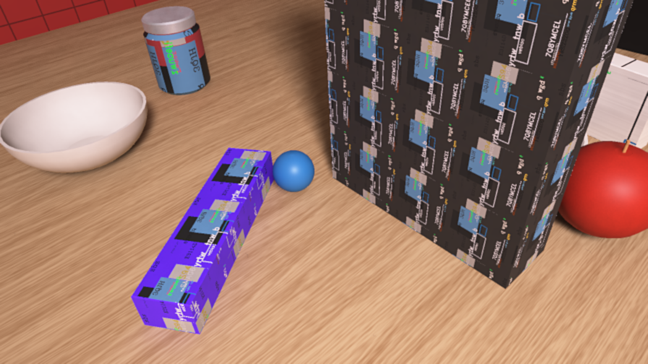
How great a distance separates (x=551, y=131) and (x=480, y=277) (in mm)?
140

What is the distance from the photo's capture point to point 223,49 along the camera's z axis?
730 millimetres

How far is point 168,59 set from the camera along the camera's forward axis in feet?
1.898

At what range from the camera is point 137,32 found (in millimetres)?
808

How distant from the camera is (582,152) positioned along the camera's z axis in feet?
1.198

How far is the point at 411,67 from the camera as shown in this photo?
1.044ft

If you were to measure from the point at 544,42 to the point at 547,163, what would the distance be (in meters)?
0.075

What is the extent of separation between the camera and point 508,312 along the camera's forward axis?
1.087 ft

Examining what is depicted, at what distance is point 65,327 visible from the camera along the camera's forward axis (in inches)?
13.37

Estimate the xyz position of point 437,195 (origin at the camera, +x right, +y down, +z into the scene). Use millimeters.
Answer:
(87, 10, 357)

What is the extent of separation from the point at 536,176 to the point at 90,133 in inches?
18.88

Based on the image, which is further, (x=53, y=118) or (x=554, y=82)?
(x=53, y=118)

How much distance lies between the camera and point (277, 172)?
427 mm

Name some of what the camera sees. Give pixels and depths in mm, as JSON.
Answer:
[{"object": "box", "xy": [205, 244], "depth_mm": 351}, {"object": "ball", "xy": [293, 171], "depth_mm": 421}, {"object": "jar", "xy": [176, 50], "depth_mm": 573}, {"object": "bowl", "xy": [76, 126], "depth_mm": 543}]

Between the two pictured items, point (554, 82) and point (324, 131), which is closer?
point (554, 82)

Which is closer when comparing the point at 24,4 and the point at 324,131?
the point at 324,131

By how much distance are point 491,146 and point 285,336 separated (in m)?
0.189

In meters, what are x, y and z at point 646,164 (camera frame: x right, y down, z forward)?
(0.236, -0.013, 0.342)
